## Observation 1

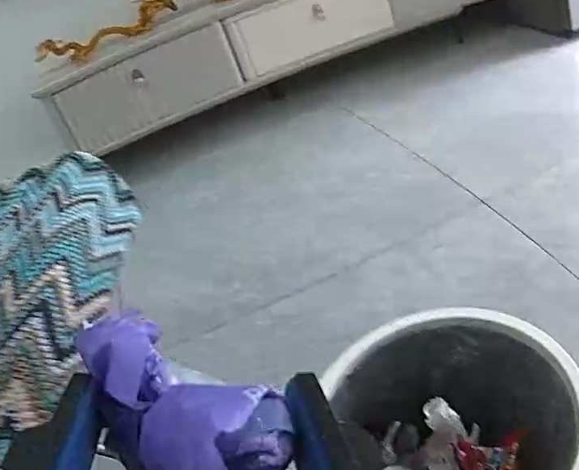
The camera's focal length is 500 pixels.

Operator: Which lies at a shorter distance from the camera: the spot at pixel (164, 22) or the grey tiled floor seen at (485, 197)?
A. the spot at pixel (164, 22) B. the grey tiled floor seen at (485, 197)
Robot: B
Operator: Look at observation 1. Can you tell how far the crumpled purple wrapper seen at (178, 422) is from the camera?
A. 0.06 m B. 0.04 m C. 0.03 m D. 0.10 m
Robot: D
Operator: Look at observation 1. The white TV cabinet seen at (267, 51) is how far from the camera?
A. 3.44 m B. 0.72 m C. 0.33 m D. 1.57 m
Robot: D
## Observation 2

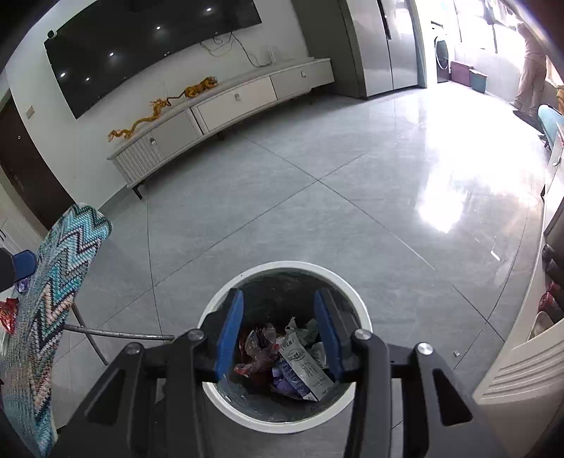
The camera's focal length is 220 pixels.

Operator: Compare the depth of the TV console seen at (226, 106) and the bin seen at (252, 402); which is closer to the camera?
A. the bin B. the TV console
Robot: A
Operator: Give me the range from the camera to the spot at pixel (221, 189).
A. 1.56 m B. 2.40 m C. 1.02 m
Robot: C
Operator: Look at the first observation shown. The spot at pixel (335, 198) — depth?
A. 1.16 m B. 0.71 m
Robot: A
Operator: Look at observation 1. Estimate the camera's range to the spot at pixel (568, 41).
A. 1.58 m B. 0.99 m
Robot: A
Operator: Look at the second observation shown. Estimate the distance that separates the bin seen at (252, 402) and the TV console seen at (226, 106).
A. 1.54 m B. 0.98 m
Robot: A
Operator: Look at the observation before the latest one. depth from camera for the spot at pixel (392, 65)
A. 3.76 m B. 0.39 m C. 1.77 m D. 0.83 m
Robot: C
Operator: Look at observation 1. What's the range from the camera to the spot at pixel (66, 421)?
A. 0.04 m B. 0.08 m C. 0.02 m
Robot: B
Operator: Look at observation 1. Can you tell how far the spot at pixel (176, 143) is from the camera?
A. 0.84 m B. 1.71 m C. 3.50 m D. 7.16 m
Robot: B
